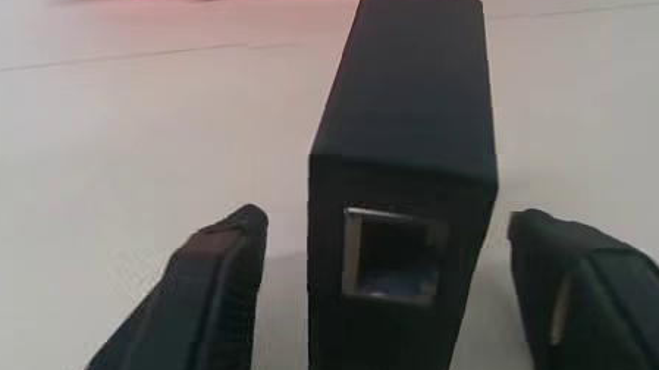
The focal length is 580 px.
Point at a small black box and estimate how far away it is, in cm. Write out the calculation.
Pixel: (402, 159)
Edge pixels: (308, 206), (486, 228)
Size in the image = √((486 - 308)² + (228 - 206)²) = 179 px
Physical size ≈ 2.2 cm
Depth = focal length × physical size / size in the image = 580 × 2.2 / 179 = 7.1 cm
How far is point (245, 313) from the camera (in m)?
0.083
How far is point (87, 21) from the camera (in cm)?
23.1
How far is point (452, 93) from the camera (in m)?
0.082
